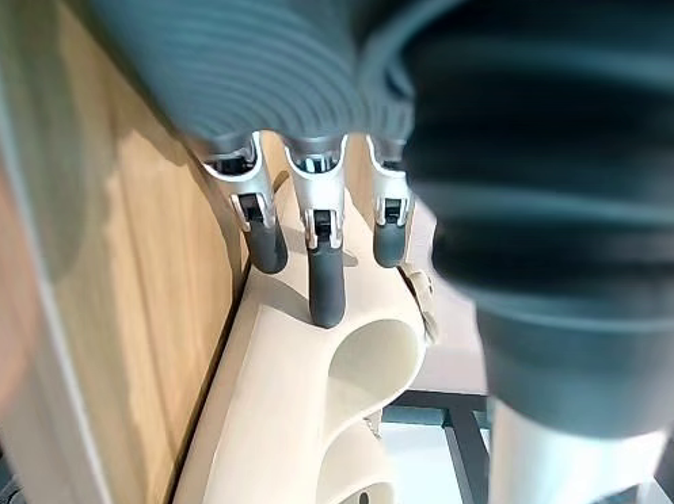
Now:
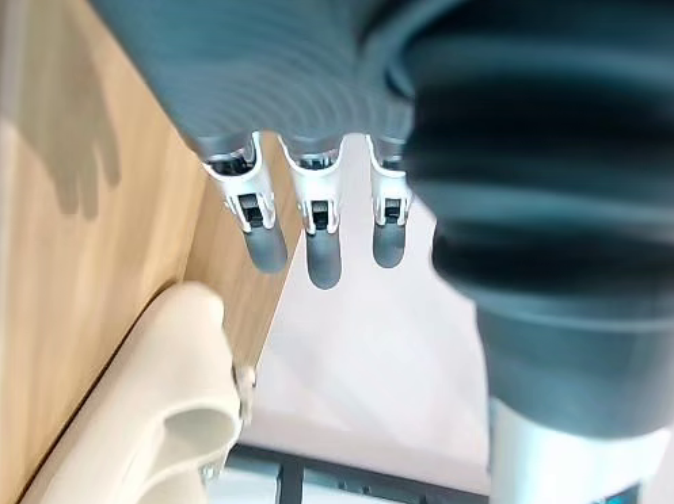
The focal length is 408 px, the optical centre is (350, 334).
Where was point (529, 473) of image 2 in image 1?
on the gripper
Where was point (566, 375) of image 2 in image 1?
on the gripper
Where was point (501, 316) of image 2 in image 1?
on the gripper
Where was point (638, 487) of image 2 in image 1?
on the gripper
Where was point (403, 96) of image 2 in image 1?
on the gripper
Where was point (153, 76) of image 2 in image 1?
on the gripper
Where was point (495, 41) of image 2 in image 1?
on the gripper
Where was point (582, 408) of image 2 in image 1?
on the gripper
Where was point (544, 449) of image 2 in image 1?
on the gripper
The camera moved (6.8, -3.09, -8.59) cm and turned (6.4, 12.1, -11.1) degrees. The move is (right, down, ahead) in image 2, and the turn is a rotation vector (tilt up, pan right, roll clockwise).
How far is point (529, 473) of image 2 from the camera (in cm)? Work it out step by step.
Same point in image 1: it moves with the camera, so can't triangulate
Depth ≈ 7.4 cm
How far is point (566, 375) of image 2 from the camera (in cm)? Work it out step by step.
Same point in image 1: it moves with the camera, so can't triangulate
Depth ≈ 6.1 cm
